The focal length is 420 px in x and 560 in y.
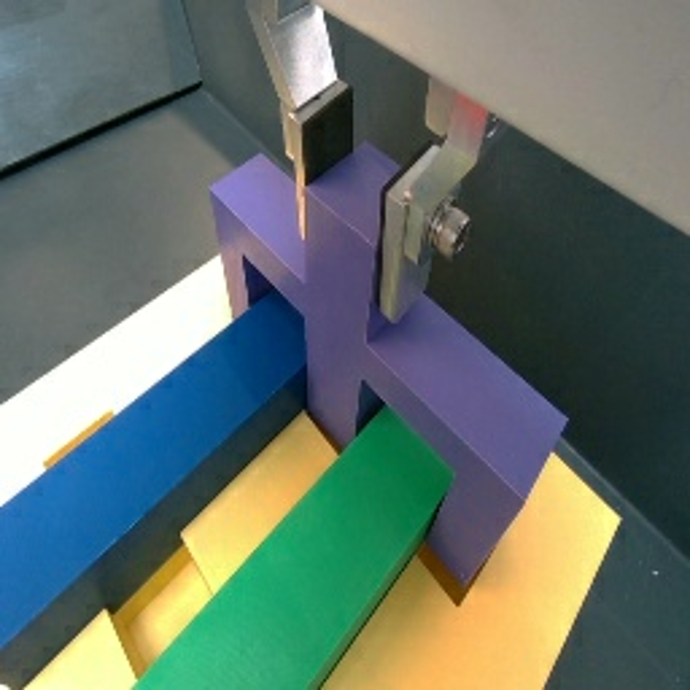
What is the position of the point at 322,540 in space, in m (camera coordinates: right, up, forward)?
(-0.006, -0.054, 0.154)

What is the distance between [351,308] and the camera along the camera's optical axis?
0.144 m

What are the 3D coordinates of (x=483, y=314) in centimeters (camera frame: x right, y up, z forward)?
(10.3, 1.6, 29.4)

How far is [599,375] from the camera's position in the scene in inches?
9.90

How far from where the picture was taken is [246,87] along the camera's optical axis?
1.303ft

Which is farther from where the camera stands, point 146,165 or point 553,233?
point 146,165

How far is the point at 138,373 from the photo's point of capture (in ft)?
0.704

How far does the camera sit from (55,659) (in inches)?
6.07

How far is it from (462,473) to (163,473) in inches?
4.38

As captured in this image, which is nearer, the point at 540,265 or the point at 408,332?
the point at 408,332

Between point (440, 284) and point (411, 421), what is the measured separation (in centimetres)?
18.4

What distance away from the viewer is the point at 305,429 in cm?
20.5

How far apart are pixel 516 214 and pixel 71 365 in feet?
0.864

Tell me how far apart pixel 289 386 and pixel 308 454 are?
1.09 inches

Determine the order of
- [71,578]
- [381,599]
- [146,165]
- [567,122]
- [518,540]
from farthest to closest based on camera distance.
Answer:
[146,165] → [518,540] → [381,599] → [71,578] → [567,122]

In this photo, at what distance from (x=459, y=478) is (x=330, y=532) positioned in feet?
0.163

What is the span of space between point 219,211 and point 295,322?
0.051 metres

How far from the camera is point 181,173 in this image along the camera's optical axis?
14.96 inches

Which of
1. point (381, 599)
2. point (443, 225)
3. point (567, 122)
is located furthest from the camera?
point (381, 599)

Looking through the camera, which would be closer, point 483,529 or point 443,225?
point 443,225

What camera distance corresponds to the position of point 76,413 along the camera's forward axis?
202 millimetres

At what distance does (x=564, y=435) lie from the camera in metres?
0.274

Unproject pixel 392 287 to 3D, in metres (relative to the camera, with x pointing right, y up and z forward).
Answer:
(0.016, 0.013, 0.126)
